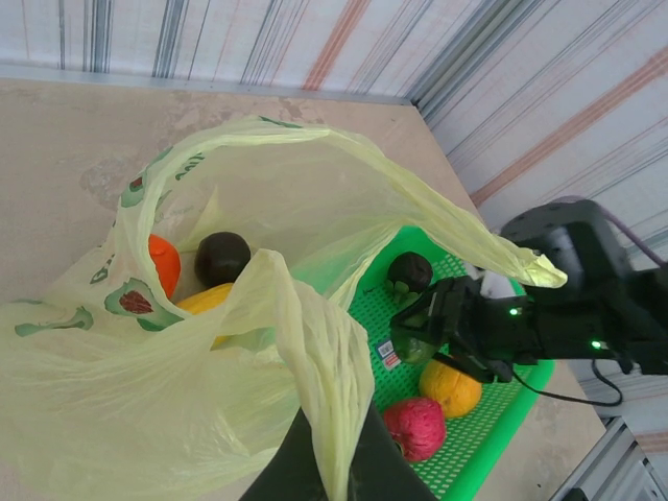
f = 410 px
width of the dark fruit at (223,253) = 0.058 m
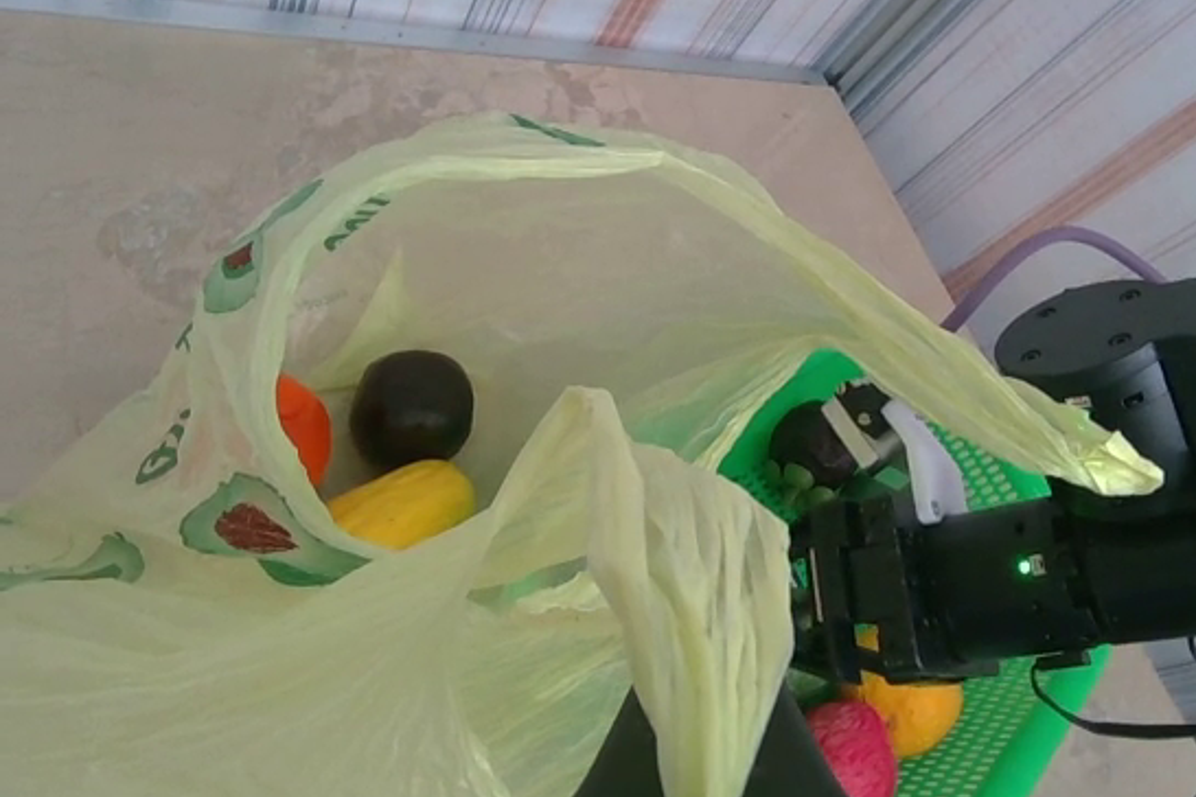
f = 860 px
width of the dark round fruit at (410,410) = 0.057 m
